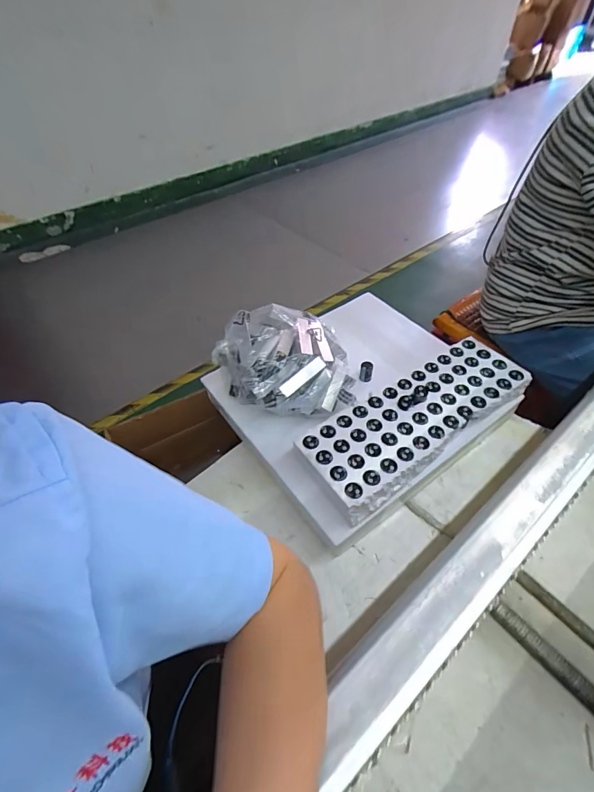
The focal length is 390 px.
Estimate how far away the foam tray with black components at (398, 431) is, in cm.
60.7
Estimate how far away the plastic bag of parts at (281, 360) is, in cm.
64.2
